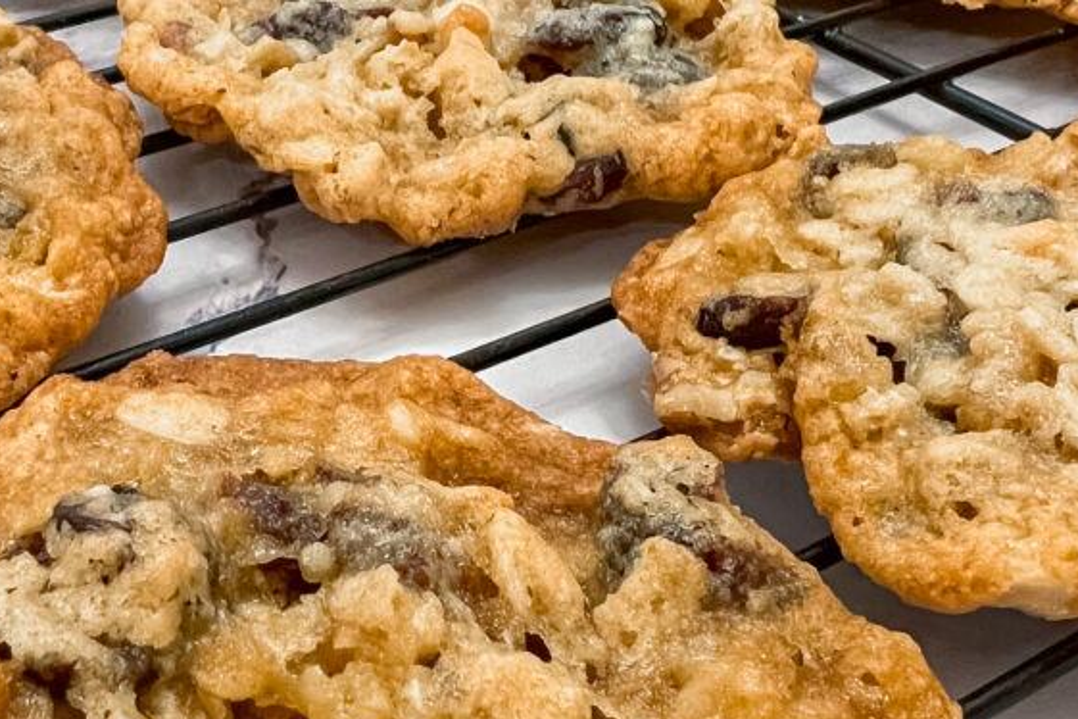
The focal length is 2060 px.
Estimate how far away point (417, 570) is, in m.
0.14
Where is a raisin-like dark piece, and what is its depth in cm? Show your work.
Location: (696, 541)
Edge pixels: (602, 518), (796, 589)
Span in pixels = sqrt((796 - 602)**2 + (589 - 518)**2) = 207 px
True span ~ 1.4 cm
Depth = focal length * true span / span in pixels = 2060 * 1.4 / 207 = 13.9 cm
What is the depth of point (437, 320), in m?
0.18
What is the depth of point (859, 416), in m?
0.15
